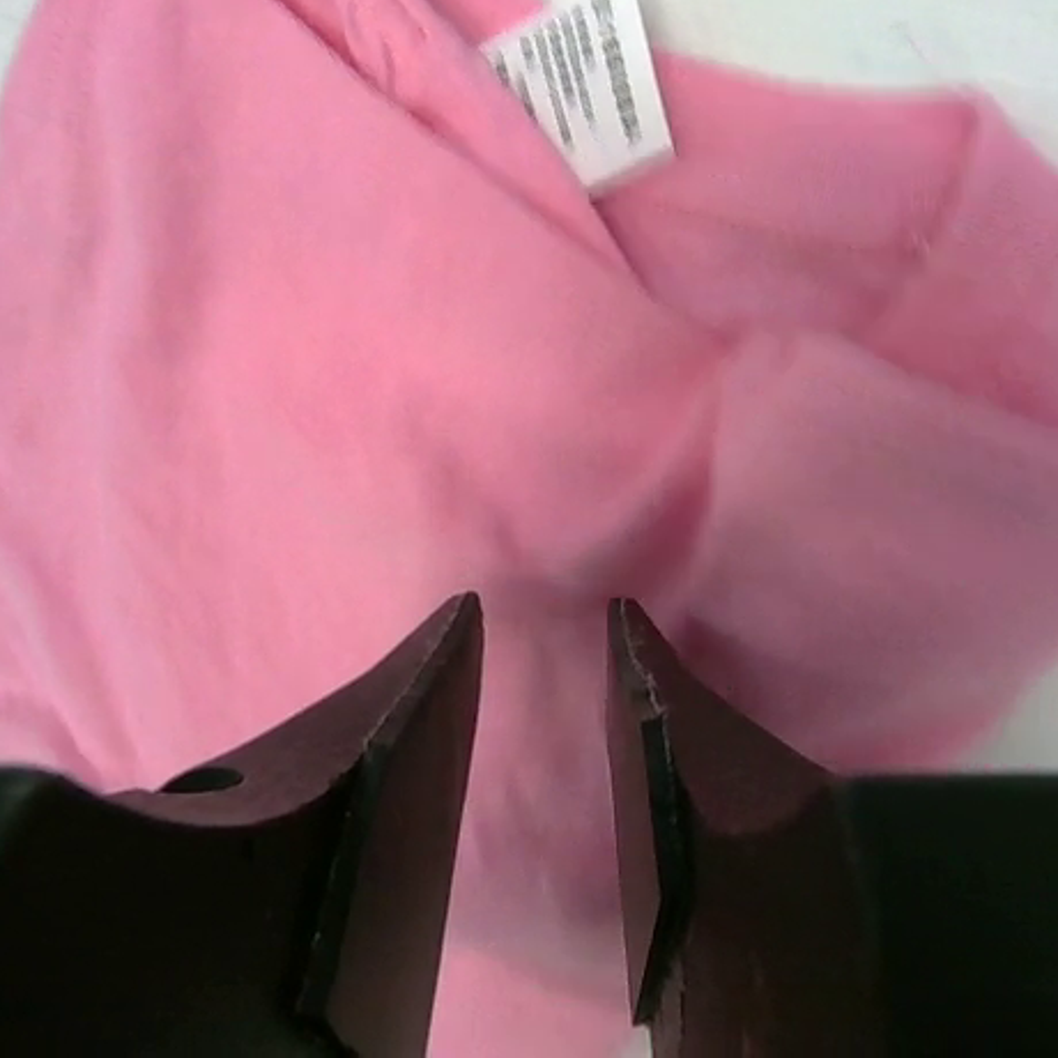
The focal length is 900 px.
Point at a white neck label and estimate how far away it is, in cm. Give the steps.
Position in the image: (580, 81)
Opposite edges: (550, 4), (630, 173)
Size in pixels = √((630 − 550)² + (173 − 4)²) = 187 px
Actual size ≈ 3.4 cm
Depth = focal length × actual size ÷ size in pixels = 900 × 3.4 ÷ 187 = 16.4 cm
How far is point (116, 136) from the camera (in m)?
0.200
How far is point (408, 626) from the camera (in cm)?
18.1
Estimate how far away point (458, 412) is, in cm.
16.9
